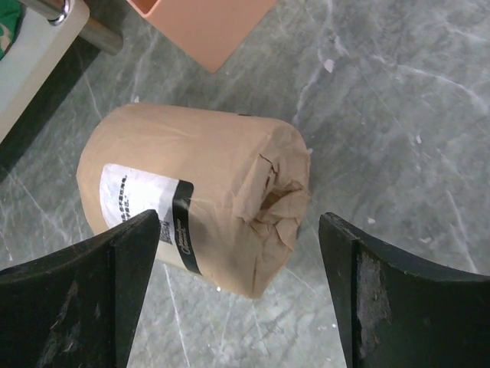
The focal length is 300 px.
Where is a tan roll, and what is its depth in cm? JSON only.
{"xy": [222, 176], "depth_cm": 14.8}
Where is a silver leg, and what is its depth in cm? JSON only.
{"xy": [109, 46], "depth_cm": 32.0}
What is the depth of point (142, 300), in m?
0.127
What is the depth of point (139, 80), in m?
0.313
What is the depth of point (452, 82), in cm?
20.1
